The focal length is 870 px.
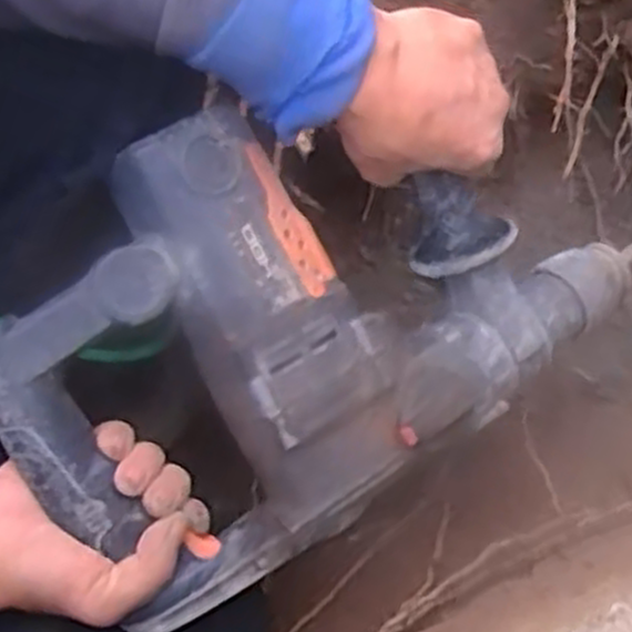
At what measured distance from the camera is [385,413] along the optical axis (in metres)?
0.473

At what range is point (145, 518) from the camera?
443mm

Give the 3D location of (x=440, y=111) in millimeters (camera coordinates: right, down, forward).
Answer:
(63, -104, 436)

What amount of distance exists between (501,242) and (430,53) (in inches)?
4.78

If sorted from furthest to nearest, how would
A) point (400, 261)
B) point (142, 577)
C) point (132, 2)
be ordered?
point (400, 261)
point (142, 577)
point (132, 2)

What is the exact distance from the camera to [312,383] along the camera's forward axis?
457 mm

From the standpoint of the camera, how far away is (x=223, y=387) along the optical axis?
46.0 cm

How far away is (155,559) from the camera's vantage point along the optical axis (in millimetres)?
436

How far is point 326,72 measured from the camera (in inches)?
15.57

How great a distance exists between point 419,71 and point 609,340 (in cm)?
39.3

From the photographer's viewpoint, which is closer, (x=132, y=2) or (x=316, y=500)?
(x=132, y=2)

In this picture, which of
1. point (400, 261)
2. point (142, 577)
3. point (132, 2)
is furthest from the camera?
point (400, 261)

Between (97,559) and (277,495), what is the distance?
0.326 feet

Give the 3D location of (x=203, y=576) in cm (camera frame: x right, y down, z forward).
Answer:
(-5.8, 13.5, 45.4)

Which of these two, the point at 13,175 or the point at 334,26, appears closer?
the point at 334,26

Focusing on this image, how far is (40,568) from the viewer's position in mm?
420

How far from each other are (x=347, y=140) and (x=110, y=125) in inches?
4.69

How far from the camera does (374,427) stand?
473 millimetres

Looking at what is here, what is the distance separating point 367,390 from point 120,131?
0.186 m

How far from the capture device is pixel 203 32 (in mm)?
391

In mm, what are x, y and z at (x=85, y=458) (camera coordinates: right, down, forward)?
(-116, 72, 442)

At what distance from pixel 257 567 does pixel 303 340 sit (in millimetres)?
121

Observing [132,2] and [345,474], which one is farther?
[345,474]
